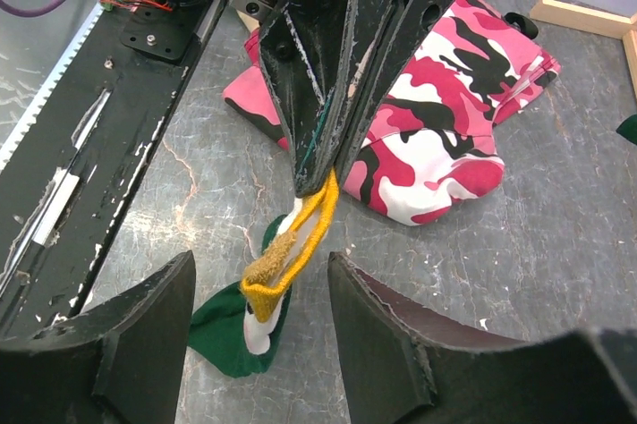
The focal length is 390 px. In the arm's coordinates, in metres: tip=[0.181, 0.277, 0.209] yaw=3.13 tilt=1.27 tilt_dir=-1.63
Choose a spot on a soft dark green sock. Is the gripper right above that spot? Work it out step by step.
Soft dark green sock: pixel (216, 333)
Going straight down, the gripper lands at: (261, 259)
Offset right in the image ≈ -0.011 m
Offset up in the image ≈ -0.011 m
Image right, in the arm's axes = (cos(yaw), sin(yaw)) = (cos(3.13), sin(3.13)) = (-1.000, 0.012)
Image up, in the arm's axes = (-sin(yaw), cos(yaw)) = (-0.012, -1.000)
Move = offset right * image right + offset up * image up = -0.011 * (-1.000, 0.012) + (-0.011) * (-0.012, -1.000) = (0.011, 0.011) m
Target = tip + move = (0.181, 0.277) + (0.011, 0.011) = (0.192, 0.288) m
Length of the move = sqrt(0.011^2 + 0.011^2) = 0.016 m
Lined up (within 0.02 m)? 0.016 < 0.02, so yes
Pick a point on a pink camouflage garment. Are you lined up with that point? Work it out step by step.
Pink camouflage garment: pixel (429, 165)
Going straight down, the gripper lands at: (261, 259)
Offset right in the image ≈ 0.190 m
Offset up in the image ≈ 0.147 m
Image right, in the arm's axes = (cos(yaw), sin(yaw)) = (cos(3.13), sin(3.13)) = (-1.000, 0.012)
Image up, in the arm's axes = (-sin(yaw), cos(yaw)) = (-0.012, -1.000)
Move = offset right * image right + offset up * image up = 0.190 * (-1.000, 0.012) + 0.147 * (-0.012, -1.000) = (-0.192, -0.145) m
Target = tip + move = (0.181, 0.277) + (-0.192, -0.145) = (-0.011, 0.132) m
Length of the move = sqrt((-0.192)^2 + (-0.145)^2) = 0.241 m
Lined up (within 0.02 m)? 0.241 >= 0.02, so no
